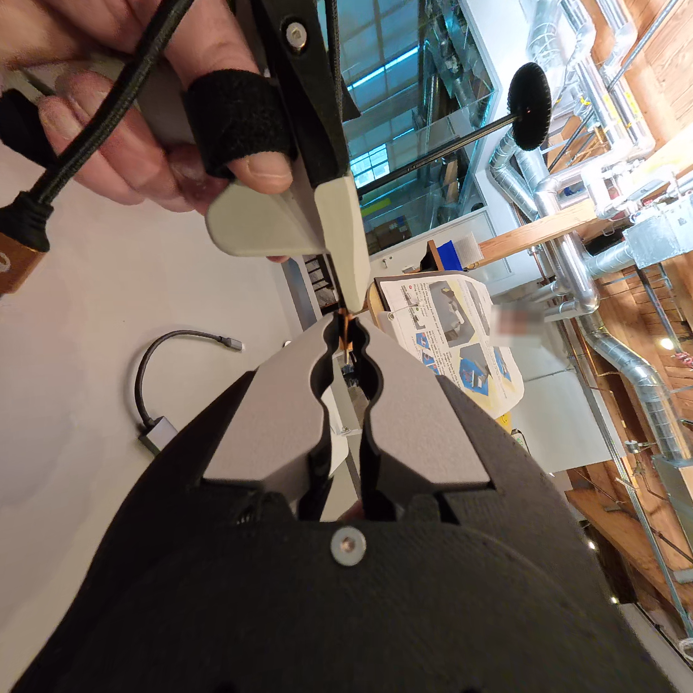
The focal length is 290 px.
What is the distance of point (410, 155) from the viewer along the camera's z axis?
4.502m

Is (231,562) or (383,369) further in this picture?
(383,369)

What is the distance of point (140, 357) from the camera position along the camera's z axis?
0.222m

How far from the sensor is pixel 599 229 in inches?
116.78

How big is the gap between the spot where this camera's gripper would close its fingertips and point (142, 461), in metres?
0.172

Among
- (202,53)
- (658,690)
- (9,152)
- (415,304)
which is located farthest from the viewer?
(415,304)

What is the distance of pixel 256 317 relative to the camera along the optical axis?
42.2 centimetres

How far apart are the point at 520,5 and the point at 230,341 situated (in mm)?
4198

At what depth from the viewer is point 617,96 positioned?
2330 mm

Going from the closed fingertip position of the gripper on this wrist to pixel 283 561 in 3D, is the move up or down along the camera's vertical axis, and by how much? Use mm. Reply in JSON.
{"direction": "down", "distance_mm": 50}

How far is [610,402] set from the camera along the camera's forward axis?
351.7 cm

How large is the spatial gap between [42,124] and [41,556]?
18.4 centimetres

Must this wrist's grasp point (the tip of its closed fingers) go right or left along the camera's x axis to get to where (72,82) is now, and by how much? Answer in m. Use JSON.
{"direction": "left", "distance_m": 0.092}

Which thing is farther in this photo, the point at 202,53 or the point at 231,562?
the point at 202,53

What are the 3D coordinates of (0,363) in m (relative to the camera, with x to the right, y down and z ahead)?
(-0.175, 0.008, 0.147)

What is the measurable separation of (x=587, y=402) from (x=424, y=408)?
17.582 ft

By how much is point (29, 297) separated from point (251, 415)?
0.613 feet

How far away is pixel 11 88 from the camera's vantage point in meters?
0.102

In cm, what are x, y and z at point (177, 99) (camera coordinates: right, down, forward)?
(-6.3, -9.2, 10.8)

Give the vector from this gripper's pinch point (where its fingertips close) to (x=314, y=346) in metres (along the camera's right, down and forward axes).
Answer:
(-0.012, 0.015, -0.045)

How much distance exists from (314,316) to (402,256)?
3.837m

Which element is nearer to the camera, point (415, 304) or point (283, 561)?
point (283, 561)

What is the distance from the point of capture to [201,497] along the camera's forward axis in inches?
2.38

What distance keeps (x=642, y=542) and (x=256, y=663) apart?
7.341 meters

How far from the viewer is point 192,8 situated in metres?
0.084

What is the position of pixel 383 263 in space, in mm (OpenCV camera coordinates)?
(542, -1231, 4301)

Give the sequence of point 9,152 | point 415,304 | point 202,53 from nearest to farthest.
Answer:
point 202,53 → point 9,152 → point 415,304
